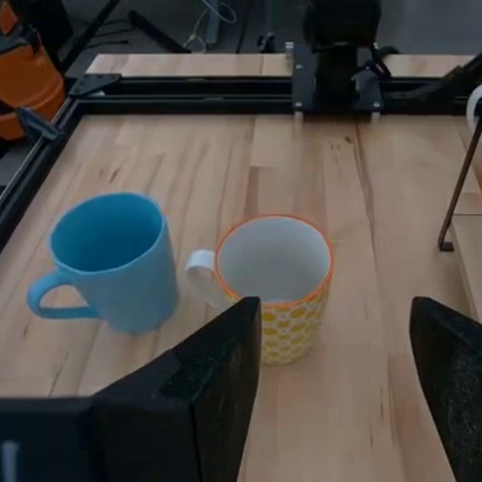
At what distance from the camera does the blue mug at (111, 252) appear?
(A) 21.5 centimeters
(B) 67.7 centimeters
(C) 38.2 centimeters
C
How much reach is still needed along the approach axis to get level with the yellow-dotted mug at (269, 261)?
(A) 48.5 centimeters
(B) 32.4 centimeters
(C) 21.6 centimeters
C
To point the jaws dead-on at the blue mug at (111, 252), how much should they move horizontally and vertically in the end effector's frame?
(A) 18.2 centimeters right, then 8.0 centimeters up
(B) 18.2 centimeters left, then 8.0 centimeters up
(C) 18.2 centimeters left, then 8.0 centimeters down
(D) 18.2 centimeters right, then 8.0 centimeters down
C
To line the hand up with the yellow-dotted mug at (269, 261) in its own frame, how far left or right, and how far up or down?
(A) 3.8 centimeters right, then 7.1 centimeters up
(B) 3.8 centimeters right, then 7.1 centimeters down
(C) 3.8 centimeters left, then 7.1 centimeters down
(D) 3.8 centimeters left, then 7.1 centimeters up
C
